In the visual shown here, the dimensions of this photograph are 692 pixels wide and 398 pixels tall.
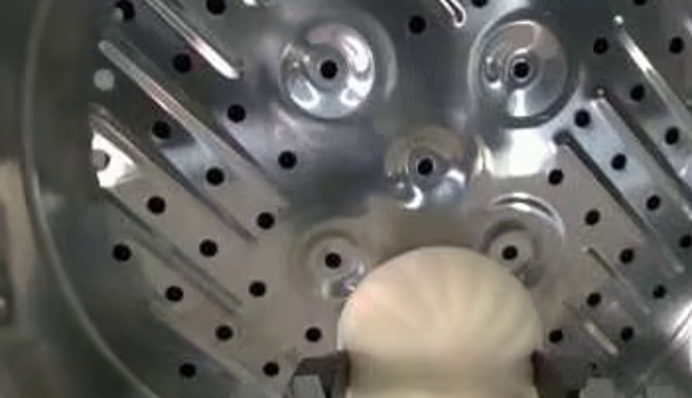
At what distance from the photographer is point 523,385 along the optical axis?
22.7 cm

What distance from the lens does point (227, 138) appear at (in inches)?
9.35

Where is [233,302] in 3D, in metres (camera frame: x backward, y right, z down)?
(-0.254, -0.042, 0.040)

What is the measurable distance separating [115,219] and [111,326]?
0.04 m

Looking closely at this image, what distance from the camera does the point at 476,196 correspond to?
249mm

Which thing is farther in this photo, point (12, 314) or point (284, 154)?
point (284, 154)

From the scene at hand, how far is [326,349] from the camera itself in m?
0.26

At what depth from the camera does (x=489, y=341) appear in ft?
0.75

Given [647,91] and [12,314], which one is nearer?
[12,314]

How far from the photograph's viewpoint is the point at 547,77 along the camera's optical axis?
9.41 inches

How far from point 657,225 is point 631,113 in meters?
0.05

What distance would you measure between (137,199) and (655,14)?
0.20 meters

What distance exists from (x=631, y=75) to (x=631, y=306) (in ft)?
0.32

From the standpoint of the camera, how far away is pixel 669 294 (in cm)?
26.5

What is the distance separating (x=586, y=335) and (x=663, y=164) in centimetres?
8.0

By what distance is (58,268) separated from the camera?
0.764 feet

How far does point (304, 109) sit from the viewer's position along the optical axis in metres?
0.24

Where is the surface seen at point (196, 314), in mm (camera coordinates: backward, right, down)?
(-254, -57, 45)

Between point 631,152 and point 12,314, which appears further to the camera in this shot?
point 631,152

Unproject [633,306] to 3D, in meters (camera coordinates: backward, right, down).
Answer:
(-0.266, 0.124, 0.046)

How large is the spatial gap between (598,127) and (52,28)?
0.20 metres
